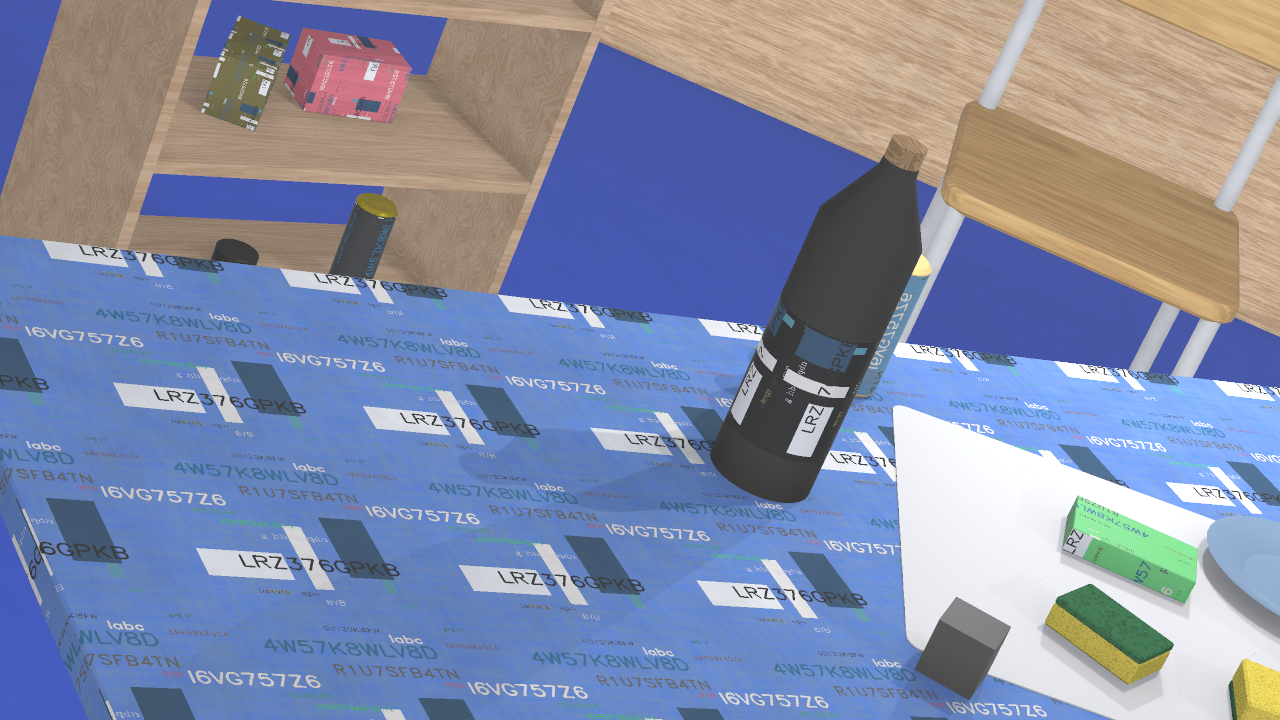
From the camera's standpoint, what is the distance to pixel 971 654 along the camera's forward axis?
227.7 cm

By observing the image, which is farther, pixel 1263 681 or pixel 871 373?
pixel 871 373

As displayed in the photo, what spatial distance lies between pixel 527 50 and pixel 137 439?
1556 millimetres

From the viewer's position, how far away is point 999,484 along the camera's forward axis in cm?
263.5

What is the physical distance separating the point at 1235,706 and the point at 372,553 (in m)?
0.73

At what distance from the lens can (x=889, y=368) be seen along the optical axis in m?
2.76

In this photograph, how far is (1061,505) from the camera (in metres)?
2.65

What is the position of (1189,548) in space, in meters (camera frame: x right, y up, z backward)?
(0.471, -0.162, -2.610)

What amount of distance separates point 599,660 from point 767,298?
2661 mm

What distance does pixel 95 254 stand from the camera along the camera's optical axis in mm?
2389

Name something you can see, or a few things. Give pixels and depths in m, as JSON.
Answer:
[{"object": "bottle", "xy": [824, 330], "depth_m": 2.384}, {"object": "cube", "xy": [962, 648], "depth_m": 2.279}]

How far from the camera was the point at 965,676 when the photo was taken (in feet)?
7.50

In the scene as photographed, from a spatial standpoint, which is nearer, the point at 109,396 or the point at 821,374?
the point at 109,396

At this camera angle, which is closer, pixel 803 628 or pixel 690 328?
pixel 803 628

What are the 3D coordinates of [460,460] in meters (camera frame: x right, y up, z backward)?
(-0.137, -0.077, -2.320)

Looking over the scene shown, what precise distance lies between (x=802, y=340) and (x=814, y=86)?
3098 millimetres

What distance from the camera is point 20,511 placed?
204.4 centimetres

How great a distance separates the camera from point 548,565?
7.326ft
